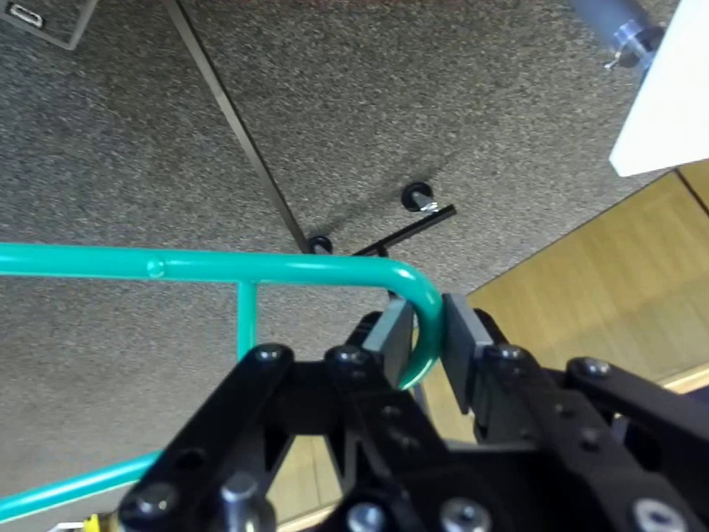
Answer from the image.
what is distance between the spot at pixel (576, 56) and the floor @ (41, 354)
2.2m.
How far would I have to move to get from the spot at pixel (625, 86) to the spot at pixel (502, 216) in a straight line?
0.6m.
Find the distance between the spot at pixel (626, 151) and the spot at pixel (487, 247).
1.5m.
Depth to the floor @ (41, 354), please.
2.0m.
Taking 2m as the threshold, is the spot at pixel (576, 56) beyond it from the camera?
No.
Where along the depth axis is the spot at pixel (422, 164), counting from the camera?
1.5m.
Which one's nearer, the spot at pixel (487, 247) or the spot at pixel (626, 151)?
The spot at pixel (626, 151).
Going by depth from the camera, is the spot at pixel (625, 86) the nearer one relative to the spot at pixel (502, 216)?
Yes.
